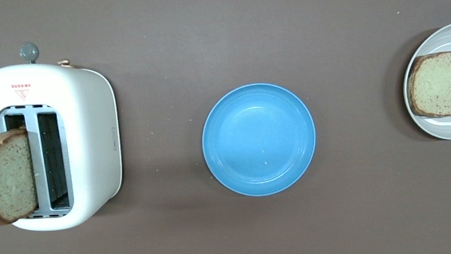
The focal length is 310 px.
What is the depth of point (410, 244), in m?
0.610
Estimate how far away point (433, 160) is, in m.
0.577
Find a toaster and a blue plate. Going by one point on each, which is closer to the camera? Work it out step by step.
Toaster: pixel (63, 102), depth ≈ 38.8 cm
Blue plate: pixel (259, 131), depth ≈ 55.4 cm
Comparison: 38.8 < 55.4
Answer: toaster
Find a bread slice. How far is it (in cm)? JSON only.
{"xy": [1, 175], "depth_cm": 35.1}
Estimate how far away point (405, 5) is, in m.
0.521
